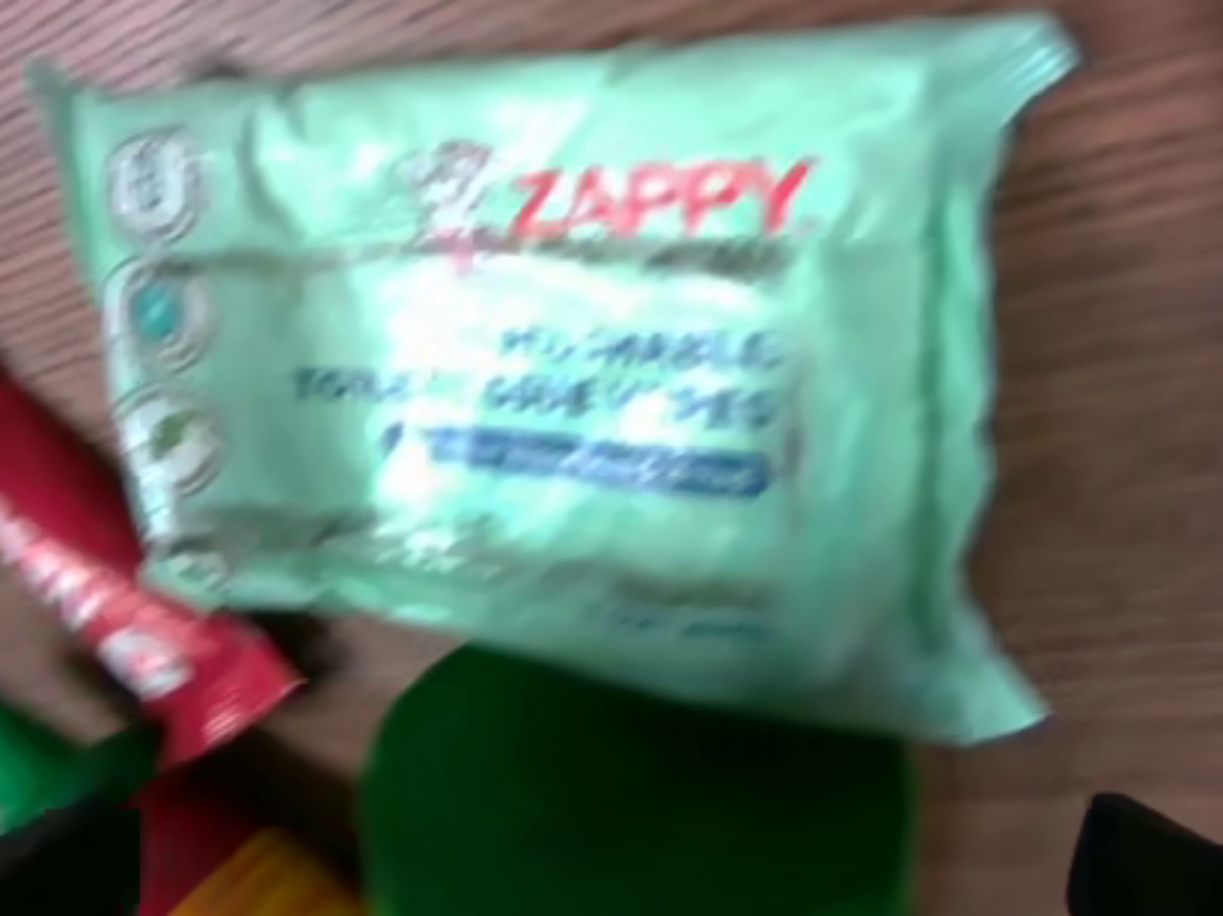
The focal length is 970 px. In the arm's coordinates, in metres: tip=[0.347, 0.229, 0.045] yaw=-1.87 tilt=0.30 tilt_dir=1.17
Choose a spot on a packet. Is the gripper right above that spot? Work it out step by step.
Packet: at (546, 307)
Going straight down, the gripper lands at: (665, 700)
Offset right in the picture ≈ -0.015 m
Offset up in the picture ≈ 0.046 m
Picture right, in the arm's axes = (cos(yaw), sin(yaw)) = (cos(-1.87), sin(-1.87)) = (-0.295, -0.956)
Picture up, in the arm's axes = (-sin(yaw), cos(yaw)) = (0.956, -0.295)
Move = offset right × picture right + offset up × picture up = -0.015 × (-0.295, -0.956) + 0.046 × (0.956, -0.295) = (0.048, 0.001) m
Target = tip + move = (0.347, 0.229) + (0.048, 0.001) = (0.395, 0.230) m
Distance to move = √(0.048² + 0.001²) = 0.048 m
Lined up (within 0.02 m)? 0.048 ≥ 0.02, so no
